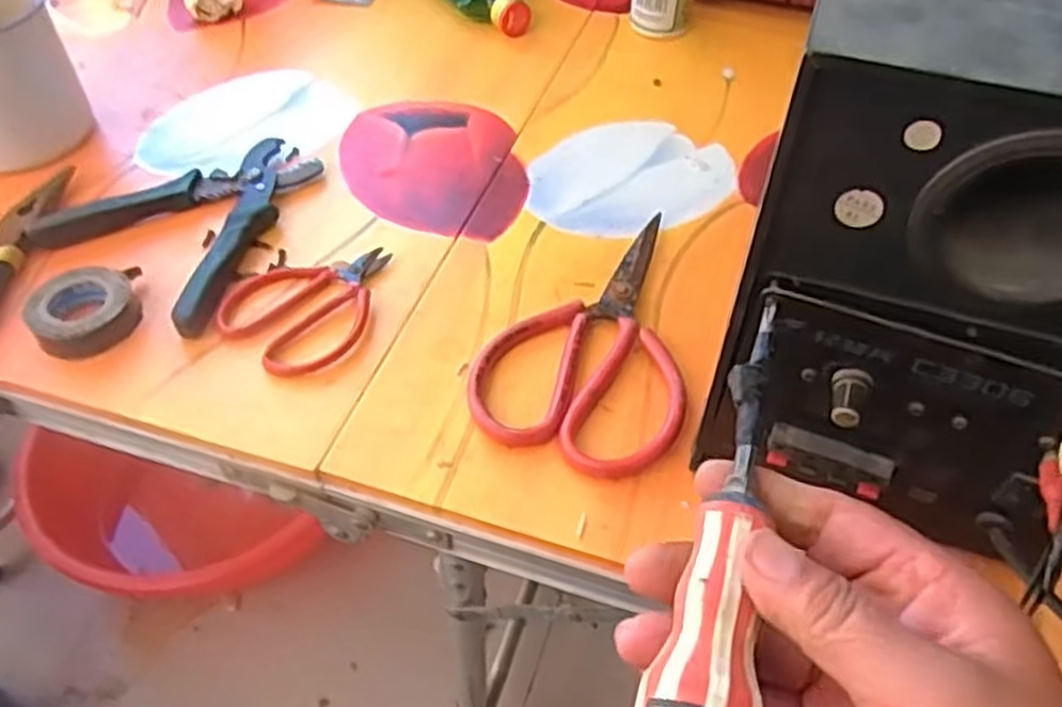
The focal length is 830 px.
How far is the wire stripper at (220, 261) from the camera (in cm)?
52.1
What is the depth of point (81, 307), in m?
0.456
